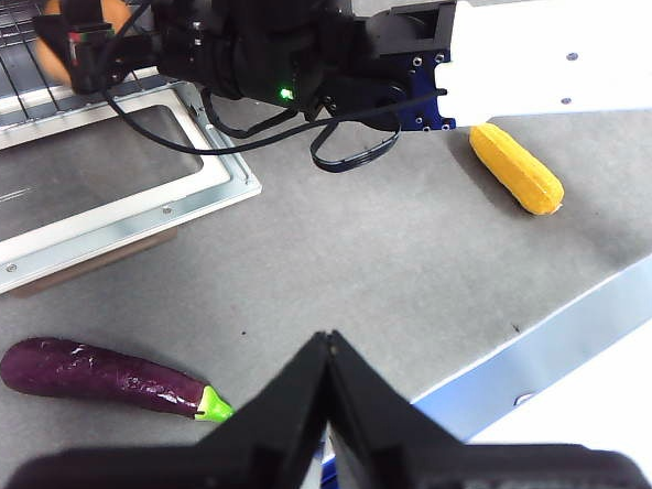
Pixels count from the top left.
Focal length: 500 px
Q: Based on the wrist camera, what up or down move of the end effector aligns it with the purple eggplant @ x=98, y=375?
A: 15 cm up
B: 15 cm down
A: B
